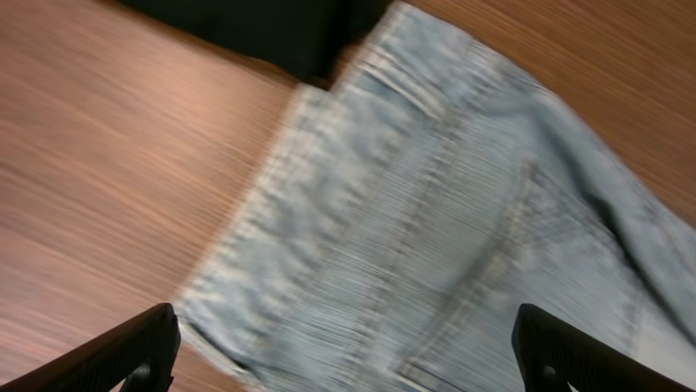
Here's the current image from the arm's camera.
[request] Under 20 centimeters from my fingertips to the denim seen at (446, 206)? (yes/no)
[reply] Yes.
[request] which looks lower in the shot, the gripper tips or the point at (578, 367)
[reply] The point at (578, 367).
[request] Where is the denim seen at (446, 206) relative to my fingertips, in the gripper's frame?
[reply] Right: 5.6 centimeters; down: 2.2 centimeters; forward: 10.9 centimeters.
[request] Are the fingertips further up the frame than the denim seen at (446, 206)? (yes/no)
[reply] No.
